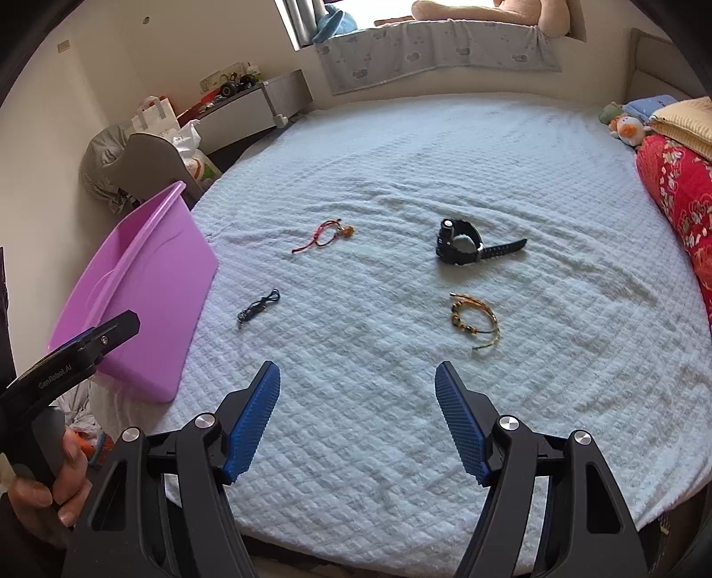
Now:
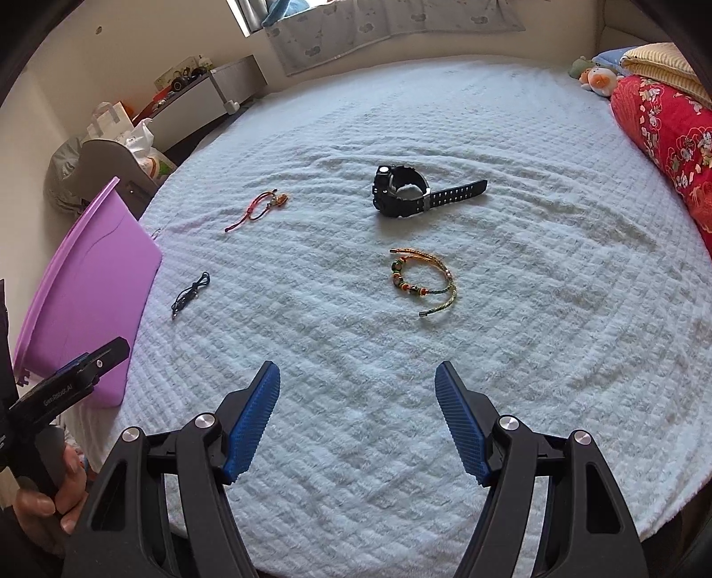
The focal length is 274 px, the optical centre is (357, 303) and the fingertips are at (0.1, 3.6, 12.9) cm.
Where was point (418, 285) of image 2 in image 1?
[471, 325]
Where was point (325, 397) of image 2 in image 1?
[396, 408]
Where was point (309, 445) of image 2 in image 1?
[381, 445]
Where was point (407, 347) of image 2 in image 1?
[462, 373]
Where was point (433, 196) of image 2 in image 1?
[484, 250]
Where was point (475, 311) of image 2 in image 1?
[512, 349]
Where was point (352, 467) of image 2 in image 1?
[416, 462]
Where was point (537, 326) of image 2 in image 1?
[556, 363]
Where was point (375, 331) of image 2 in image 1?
[438, 359]
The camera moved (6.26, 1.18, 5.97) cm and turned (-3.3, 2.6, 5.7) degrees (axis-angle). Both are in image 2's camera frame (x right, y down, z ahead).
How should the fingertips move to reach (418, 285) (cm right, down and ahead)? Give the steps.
Same point in image 1: (471, 325)
Lens distortion: too large to triangulate
Depth ≈ 23.9 cm
Right of the camera = (x - centre x) × depth / focal length = (418 - 357) × 23.9 / 274 = 5.3 cm
Down from the camera = (y - centre y) × depth / focal length = (285 - 303) × 23.9 / 274 = -1.6 cm
Offset = (right, down, depth) - fingertips = (5.3, -1.6, 23.9) - (0.1, 3.6, 12.9) = (5.2, -5.2, 11.0) cm
Between the fingers? no
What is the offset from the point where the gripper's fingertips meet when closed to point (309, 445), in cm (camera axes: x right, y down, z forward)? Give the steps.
Same point in image 1: (381, 445)
Lens distortion: too large to triangulate
Depth ≈ 19.0 cm
Right of the camera ≈ -3.8 cm
Down from the camera ≈ 11.1 cm
Offset = (right, down, depth) - fingertips = (-3.8, 11.1, 19.0) - (0.1, 3.6, 12.9) = (-3.9, 7.5, 6.1) cm
Between the fingers? no
